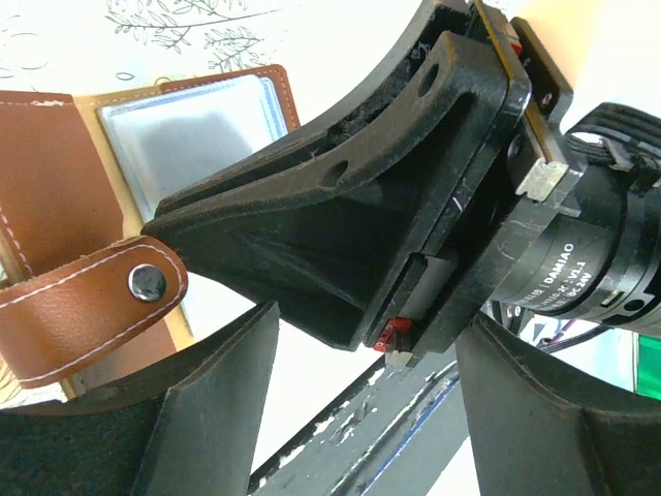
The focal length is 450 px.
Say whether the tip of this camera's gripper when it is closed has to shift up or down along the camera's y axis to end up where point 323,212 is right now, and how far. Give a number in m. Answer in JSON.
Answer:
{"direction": "up", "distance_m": 0.030}

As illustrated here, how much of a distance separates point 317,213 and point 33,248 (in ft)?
0.272

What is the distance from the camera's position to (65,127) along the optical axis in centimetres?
14.9

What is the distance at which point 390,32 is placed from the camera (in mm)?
264

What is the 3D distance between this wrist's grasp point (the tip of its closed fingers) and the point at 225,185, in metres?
0.062

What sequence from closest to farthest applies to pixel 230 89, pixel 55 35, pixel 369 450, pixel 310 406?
1. pixel 55 35
2. pixel 230 89
3. pixel 310 406
4. pixel 369 450

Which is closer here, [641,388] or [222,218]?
[222,218]

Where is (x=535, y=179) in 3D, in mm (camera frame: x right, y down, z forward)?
(40, -13, 83)

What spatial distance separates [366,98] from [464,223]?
4.8cm

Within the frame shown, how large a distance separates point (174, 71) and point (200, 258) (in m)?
0.083

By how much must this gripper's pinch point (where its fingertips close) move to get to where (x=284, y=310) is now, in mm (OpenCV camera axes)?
(-27, 1, 2)

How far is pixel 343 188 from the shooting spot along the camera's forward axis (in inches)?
4.29

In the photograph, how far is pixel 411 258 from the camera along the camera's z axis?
117 mm

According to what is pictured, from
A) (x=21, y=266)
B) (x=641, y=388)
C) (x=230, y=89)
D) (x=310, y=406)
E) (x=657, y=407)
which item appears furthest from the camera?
(x=641, y=388)

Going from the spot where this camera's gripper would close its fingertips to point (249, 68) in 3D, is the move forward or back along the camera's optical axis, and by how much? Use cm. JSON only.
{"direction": "forward", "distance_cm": 5.6}

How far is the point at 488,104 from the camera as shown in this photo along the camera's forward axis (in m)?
0.086

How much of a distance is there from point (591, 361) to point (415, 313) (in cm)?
58.6

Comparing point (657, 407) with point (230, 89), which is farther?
point (230, 89)

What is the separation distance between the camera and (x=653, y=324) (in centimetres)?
13.1

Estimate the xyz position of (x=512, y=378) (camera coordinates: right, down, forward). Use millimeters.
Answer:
(36, 26, 85)

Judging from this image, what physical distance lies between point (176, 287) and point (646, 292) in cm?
14.1

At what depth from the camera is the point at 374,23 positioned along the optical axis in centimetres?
25.5

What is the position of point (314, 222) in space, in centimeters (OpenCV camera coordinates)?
(-0.4, -0.7, 12.9)

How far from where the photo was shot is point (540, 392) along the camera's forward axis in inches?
2.84

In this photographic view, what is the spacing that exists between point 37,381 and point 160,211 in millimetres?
62

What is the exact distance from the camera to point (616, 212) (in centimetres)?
11.6
